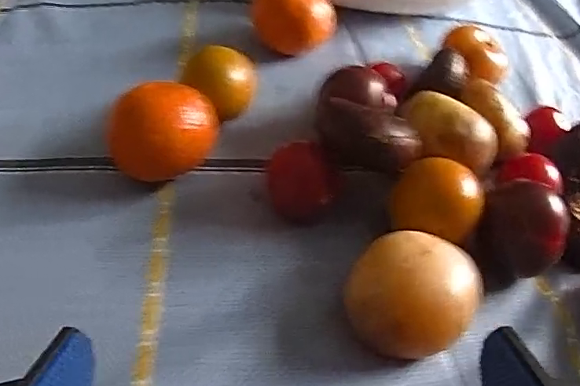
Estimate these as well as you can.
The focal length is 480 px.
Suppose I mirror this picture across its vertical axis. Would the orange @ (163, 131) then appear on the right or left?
Right
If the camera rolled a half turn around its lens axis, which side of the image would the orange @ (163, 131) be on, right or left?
Right
